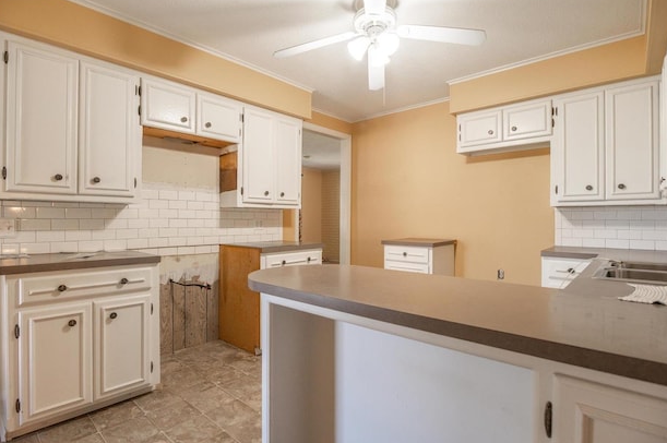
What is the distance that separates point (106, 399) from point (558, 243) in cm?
363

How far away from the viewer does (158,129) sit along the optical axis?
8.96 feet

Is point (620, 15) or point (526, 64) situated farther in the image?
point (526, 64)

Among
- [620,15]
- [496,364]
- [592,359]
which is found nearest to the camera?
[592,359]

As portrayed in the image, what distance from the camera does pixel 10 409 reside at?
6.06 ft

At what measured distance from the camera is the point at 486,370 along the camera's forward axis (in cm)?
94

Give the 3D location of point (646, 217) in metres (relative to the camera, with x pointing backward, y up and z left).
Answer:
(-2.75, 0.03, -2.47)

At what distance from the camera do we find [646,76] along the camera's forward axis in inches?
99.9

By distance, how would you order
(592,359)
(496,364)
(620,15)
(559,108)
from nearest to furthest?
(592,359), (496,364), (620,15), (559,108)

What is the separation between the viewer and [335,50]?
286 centimetres

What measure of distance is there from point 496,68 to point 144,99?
2.90 metres

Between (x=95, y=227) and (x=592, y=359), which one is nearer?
(x=592, y=359)

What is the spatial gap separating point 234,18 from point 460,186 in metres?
2.67

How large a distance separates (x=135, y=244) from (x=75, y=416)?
4.02 ft

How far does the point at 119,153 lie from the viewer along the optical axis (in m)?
2.46

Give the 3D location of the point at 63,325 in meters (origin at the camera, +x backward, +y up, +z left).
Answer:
(-1.99, -0.58, 1.50)

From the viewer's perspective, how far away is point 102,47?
7.62 feet

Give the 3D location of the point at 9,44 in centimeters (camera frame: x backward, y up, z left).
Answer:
(-203, 101, 184)

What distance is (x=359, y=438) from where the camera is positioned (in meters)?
1.30

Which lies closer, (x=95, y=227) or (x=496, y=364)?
(x=496, y=364)

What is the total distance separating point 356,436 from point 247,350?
2027mm

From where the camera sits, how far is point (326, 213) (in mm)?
8761

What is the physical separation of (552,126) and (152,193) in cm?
337
